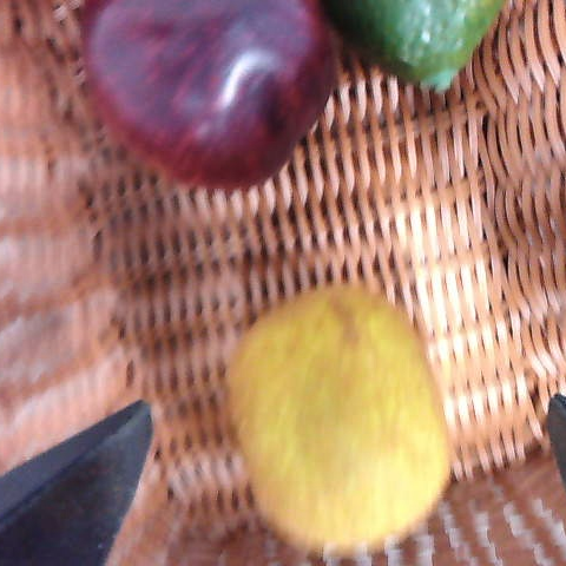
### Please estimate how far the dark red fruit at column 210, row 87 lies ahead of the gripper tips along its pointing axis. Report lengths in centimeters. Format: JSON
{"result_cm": 2.0}

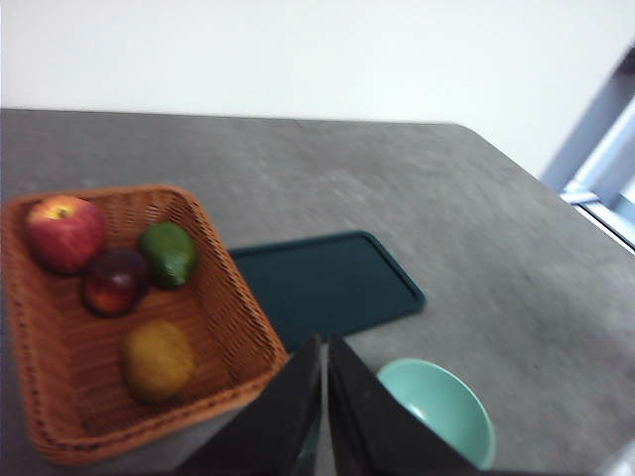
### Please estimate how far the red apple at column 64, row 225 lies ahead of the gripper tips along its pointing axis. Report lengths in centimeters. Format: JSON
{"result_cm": 29.7}

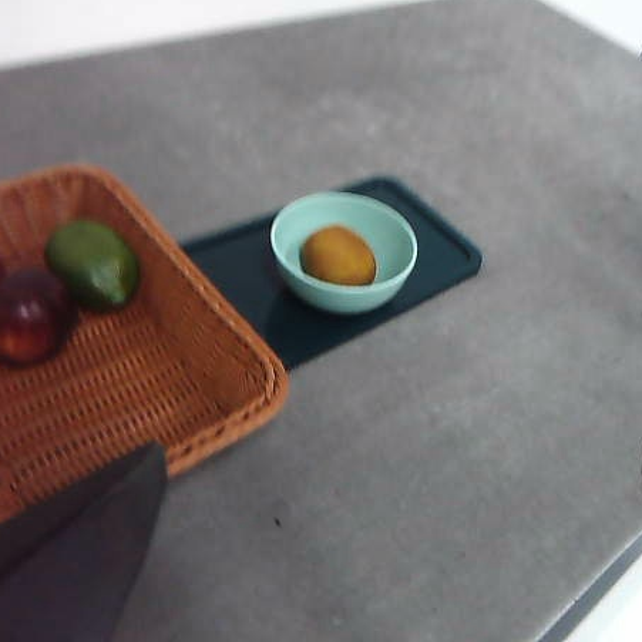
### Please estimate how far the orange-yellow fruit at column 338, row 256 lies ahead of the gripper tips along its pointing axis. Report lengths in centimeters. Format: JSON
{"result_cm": 40.3}

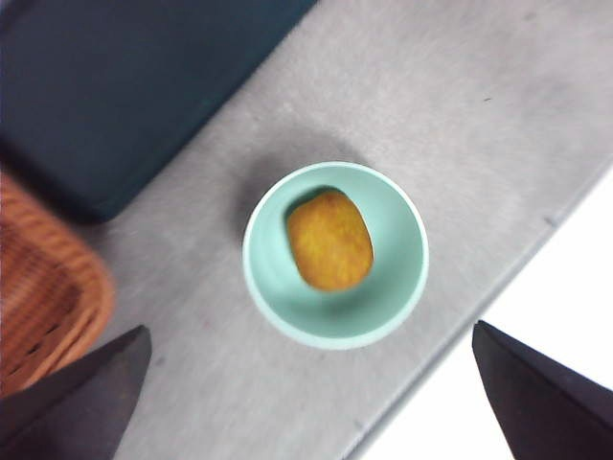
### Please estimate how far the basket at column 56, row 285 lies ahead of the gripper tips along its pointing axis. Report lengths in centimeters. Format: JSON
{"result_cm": 17.6}

